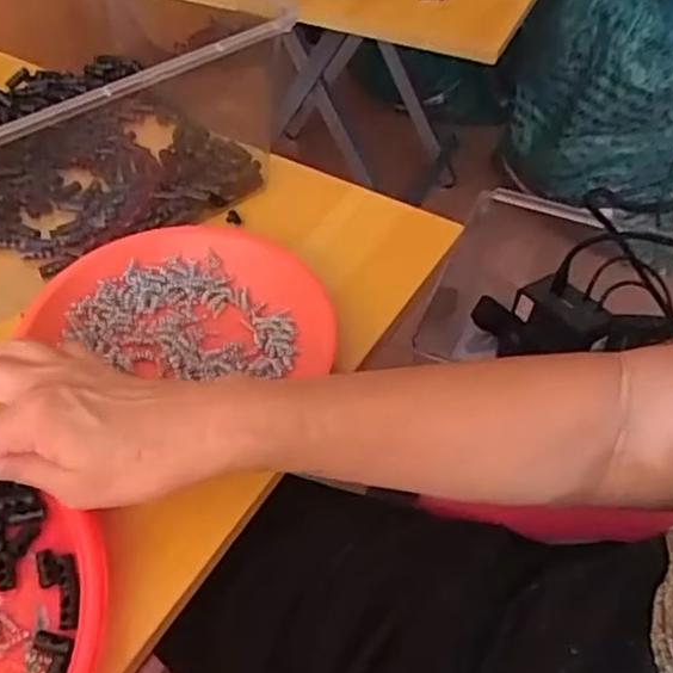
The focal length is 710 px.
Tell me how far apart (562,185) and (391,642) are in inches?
34.39

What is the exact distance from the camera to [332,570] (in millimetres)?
446

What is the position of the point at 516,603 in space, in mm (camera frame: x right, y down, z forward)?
(80, 119, 329)

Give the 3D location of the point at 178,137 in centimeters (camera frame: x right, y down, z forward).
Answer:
(-14.0, -17.6, 61.4)

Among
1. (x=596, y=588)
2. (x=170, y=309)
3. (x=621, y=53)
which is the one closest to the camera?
(x=596, y=588)

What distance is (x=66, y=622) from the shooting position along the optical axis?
0.345 meters

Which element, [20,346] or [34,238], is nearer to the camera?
[20,346]

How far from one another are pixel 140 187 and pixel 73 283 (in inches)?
4.33

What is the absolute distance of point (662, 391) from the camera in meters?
0.342

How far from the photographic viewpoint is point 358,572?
433 millimetres

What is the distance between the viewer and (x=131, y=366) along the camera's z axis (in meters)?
0.446

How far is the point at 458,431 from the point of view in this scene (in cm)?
35.0

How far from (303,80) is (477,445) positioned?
82.8 cm

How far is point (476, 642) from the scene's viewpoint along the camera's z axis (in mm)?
323

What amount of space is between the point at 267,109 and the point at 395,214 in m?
0.239

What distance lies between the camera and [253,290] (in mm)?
489

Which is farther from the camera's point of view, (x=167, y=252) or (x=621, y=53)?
(x=621, y=53)

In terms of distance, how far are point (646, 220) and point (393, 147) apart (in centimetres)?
57.6

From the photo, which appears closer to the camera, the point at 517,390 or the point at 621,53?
the point at 517,390

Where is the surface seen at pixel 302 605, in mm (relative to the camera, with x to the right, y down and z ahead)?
(-22, 168, 448)

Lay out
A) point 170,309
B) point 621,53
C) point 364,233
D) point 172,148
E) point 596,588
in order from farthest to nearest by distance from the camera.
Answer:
point 621,53
point 172,148
point 364,233
point 170,309
point 596,588

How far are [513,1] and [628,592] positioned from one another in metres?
0.914

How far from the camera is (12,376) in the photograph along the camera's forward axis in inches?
13.70
